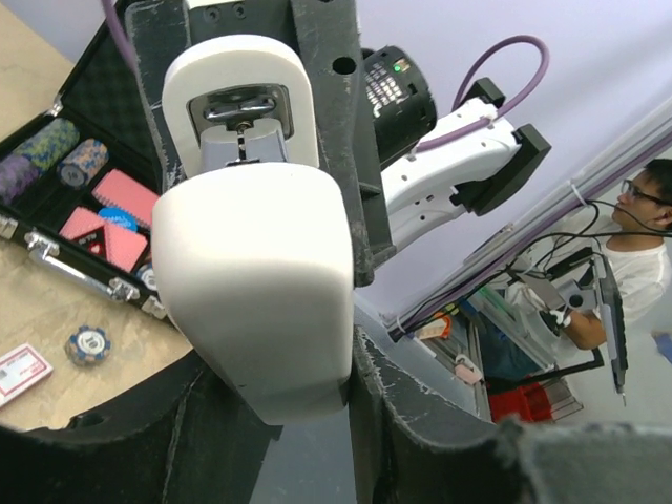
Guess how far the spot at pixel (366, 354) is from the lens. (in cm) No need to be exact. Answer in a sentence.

The spot at pixel (366, 354) is at a depth of 11 centimeters.

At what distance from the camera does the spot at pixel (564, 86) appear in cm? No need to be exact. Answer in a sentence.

The distance from the camera to the spot at pixel (564, 86) is 70 centimeters.

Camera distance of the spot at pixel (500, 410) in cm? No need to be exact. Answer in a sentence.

The spot at pixel (500, 410) appears at a camera distance of 276 centimeters.

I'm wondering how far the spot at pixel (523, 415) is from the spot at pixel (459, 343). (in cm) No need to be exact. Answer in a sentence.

The direct distance between the spot at pixel (459, 343) and the spot at pixel (523, 415) works out to 188 centimeters.

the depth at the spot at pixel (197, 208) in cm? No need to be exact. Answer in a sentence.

The spot at pixel (197, 208) is at a depth of 7 centimeters.

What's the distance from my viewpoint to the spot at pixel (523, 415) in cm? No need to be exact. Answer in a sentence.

The spot at pixel (523, 415) has a depth from the camera of 265 centimeters.

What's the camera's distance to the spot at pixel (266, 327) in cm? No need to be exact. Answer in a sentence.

The camera sees the spot at pixel (266, 327) at a depth of 8 centimeters.

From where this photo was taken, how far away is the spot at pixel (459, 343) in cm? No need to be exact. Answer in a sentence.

The estimated depth of the spot at pixel (459, 343) from the camera is 111 centimeters.

